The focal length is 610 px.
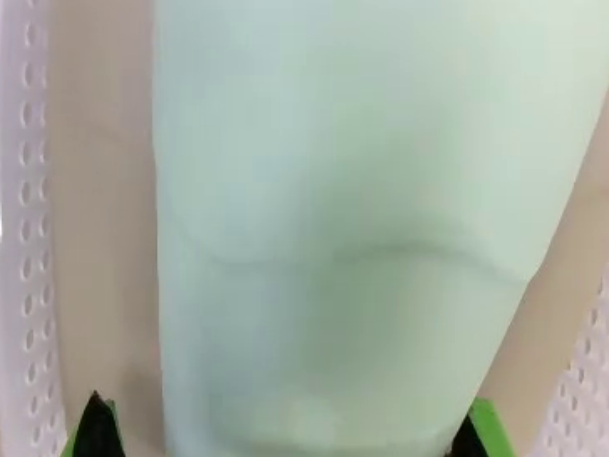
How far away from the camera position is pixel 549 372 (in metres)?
0.152

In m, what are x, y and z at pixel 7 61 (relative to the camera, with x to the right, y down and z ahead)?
(-0.086, -0.049, 0.157)

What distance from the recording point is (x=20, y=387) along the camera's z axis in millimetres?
239

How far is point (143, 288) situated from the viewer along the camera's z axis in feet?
0.474

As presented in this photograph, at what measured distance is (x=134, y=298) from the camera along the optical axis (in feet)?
0.477

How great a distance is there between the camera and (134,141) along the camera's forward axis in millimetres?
134

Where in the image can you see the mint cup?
[363, 226]

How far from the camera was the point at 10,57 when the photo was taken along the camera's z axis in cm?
15.7

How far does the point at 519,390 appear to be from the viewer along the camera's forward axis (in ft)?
0.498

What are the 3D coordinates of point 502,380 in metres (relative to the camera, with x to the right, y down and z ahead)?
(0.052, 0.040, 0.151)

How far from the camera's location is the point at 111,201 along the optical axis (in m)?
0.139
